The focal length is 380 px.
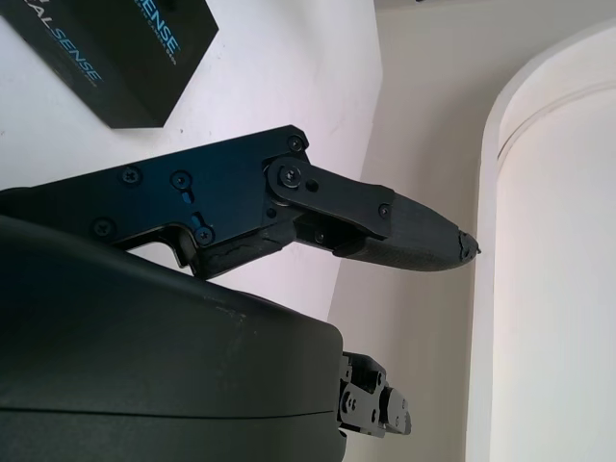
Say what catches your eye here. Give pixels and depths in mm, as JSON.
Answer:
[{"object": "box", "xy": [115, 53], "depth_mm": 188}]

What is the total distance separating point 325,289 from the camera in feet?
2.338

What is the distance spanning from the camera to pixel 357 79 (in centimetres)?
73.9

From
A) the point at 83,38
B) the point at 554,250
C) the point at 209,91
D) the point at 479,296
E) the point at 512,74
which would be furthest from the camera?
the point at 512,74

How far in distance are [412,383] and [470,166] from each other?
60.6cm

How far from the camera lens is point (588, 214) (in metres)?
0.876

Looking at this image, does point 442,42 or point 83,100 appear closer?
point 83,100

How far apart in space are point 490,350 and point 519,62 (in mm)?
911

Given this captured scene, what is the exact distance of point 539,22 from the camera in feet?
3.715

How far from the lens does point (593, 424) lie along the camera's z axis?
690 mm

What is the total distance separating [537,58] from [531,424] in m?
0.824

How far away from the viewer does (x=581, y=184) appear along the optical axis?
0.915 metres

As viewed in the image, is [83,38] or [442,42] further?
[442,42]

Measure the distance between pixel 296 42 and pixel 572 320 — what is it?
0.764m

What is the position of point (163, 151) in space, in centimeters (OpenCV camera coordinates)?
(-11.3, -6.0, 28.0)

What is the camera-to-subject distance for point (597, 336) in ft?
2.464

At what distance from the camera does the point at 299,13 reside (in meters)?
0.470

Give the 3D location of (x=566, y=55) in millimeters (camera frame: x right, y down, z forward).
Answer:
(607, -429, 909)
